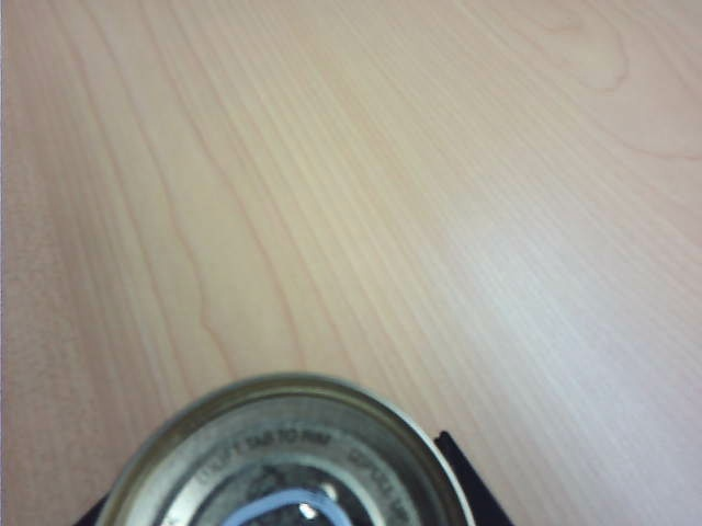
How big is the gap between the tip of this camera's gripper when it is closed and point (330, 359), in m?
0.063

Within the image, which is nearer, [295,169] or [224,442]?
[224,442]

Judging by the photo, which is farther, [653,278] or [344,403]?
[653,278]

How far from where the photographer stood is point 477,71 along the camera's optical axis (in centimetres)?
22.7

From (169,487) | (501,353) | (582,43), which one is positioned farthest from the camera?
(582,43)

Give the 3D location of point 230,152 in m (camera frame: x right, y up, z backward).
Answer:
(-0.050, 0.043, -0.198)

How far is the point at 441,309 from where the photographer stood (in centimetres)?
16.8

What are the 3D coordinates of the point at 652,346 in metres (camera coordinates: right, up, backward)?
(0.095, -0.028, -0.162)

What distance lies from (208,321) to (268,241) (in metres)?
0.035

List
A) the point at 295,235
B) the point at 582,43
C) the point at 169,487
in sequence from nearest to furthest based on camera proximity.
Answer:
the point at 169,487
the point at 295,235
the point at 582,43

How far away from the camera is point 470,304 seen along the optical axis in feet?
0.556

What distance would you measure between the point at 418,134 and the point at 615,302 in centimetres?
9.9

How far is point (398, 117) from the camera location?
0.213 metres

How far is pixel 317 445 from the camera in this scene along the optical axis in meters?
0.077

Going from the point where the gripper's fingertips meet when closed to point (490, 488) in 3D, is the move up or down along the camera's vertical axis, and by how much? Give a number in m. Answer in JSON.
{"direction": "down", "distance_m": 0.027}

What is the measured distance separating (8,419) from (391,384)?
11.1cm

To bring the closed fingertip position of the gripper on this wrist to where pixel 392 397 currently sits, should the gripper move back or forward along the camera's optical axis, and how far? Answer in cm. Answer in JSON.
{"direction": "forward", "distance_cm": 5.7}

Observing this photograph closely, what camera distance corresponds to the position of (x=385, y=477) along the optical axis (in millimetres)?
75

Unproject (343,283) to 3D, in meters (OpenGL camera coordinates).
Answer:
(-0.005, -0.008, -0.173)

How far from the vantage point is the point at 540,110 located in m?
0.215

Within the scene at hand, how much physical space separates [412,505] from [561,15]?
0.825ft

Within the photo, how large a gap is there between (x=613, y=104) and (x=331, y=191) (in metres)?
0.129

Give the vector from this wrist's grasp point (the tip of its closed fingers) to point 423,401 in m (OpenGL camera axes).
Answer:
(0.029, -0.006, -0.057)

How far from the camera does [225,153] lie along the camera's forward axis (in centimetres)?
19.8

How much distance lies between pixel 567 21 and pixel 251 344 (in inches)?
8.52

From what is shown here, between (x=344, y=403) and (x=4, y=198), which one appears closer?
(x=344, y=403)

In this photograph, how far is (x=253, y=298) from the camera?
6.58 inches
